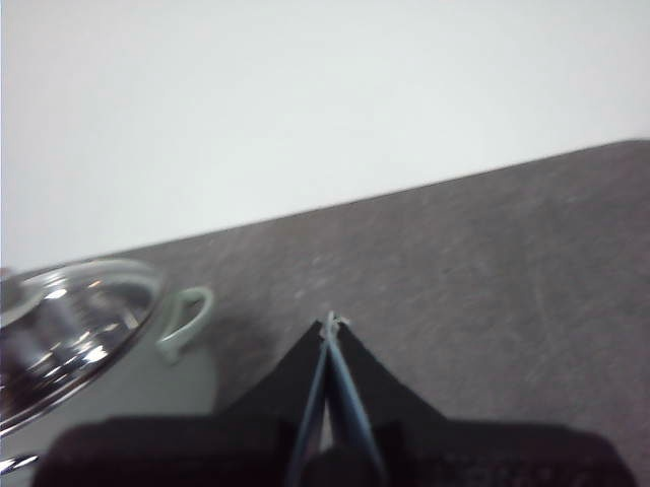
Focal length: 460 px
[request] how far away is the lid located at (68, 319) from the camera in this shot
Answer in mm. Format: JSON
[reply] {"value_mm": 448}
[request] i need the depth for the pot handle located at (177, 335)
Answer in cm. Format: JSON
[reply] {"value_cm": 35.0}
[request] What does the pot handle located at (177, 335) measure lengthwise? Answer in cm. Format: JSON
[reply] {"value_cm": 7.2}
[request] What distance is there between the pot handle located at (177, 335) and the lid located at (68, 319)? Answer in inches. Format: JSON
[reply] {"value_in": 6.7}
